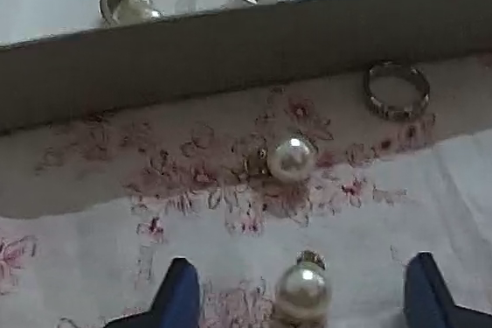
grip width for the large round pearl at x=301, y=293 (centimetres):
1.3
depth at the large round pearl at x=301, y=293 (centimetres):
12.3
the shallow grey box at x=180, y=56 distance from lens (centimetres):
15.1
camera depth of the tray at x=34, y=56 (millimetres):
136
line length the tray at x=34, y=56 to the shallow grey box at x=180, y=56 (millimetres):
42
